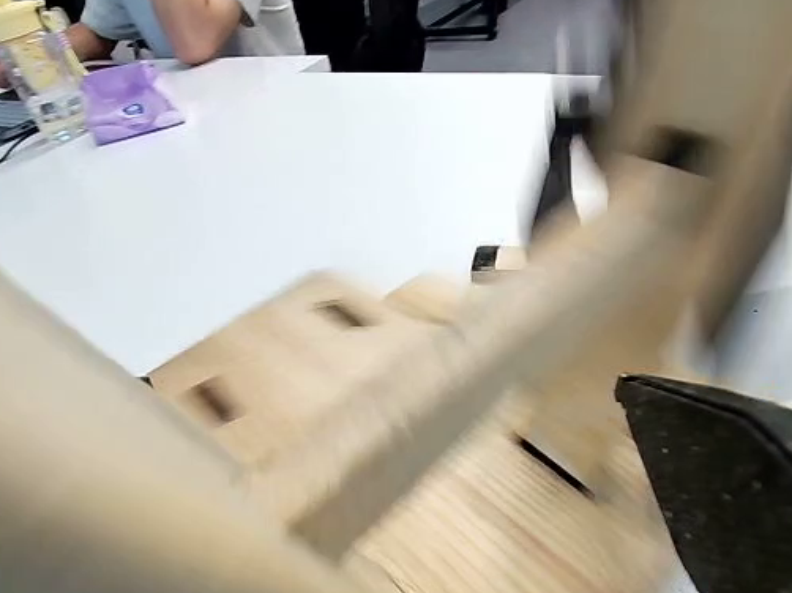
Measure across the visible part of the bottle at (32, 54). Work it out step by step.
Physical size ≈ 8.6 cm
Edges: (6, 69), (65, 36)
Apparent size = √((65 − 6)² + (69 − 36)²) = 68 px
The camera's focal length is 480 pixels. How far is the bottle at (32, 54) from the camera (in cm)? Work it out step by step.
Depth = focal length × physical size ÷ apparent size = 480 × 8.6 ÷ 68 = 60.7 cm
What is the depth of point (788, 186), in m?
0.151
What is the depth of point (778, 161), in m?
0.144
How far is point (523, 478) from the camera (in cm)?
18.5
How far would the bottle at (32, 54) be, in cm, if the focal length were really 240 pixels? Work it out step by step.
Depth = focal length × physical size ÷ apparent size = 240 × 8.6 ÷ 68 = 30.4 cm
